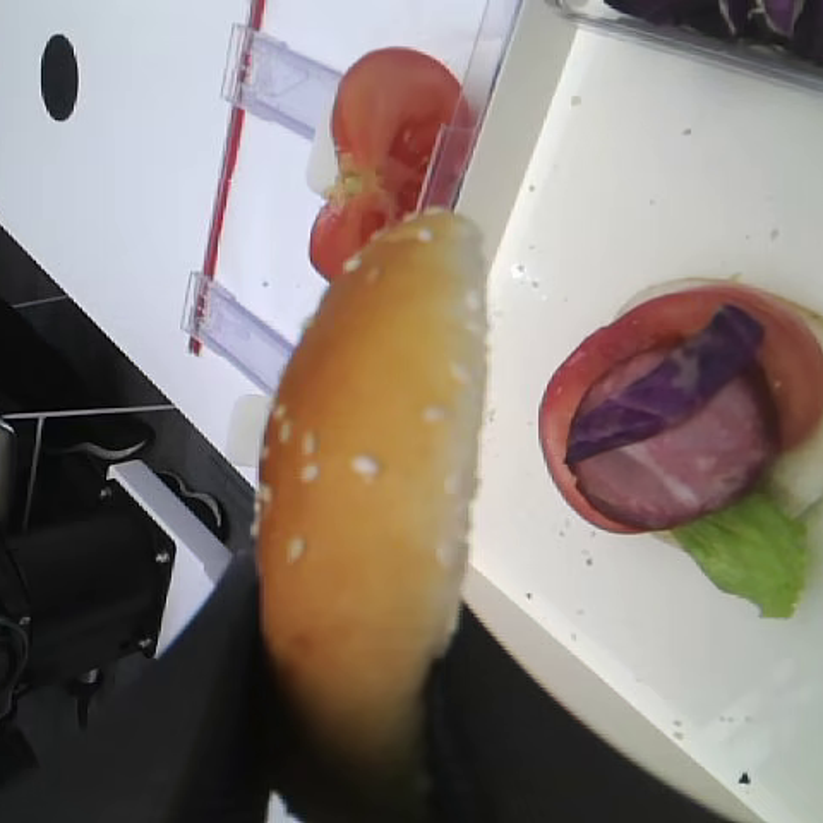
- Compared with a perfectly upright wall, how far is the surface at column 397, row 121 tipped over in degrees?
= 6
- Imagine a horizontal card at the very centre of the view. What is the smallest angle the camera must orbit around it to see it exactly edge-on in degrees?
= 45
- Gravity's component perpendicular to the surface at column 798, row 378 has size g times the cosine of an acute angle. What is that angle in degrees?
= 33
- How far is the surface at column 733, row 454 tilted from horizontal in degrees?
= 16
